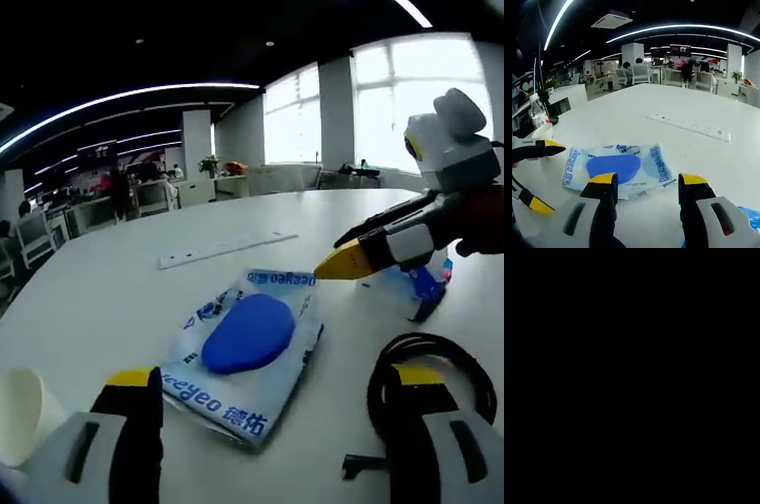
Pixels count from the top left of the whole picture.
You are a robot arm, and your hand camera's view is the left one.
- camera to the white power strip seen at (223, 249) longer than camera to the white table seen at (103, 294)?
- yes
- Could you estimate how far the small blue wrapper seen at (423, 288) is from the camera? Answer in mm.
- 191 millimeters
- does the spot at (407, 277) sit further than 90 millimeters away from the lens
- yes
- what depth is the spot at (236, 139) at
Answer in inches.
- 202.5 inches
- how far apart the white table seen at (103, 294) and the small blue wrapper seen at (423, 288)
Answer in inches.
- 18.2 inches
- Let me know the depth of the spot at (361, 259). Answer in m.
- 0.141 meters
